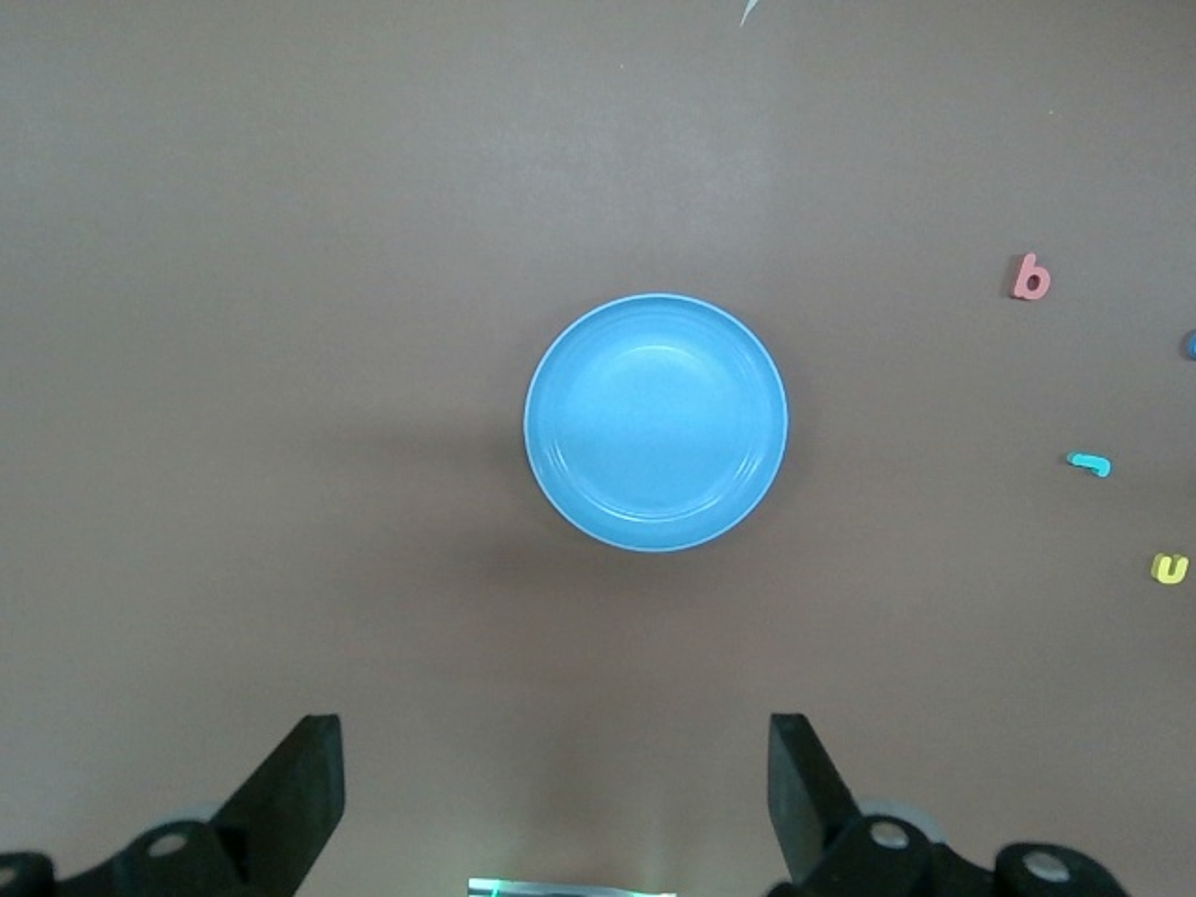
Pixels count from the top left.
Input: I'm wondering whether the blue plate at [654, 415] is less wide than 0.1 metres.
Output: no
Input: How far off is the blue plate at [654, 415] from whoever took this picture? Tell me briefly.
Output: The camera is separated from the blue plate at [654, 415] by 56.1 centimetres.
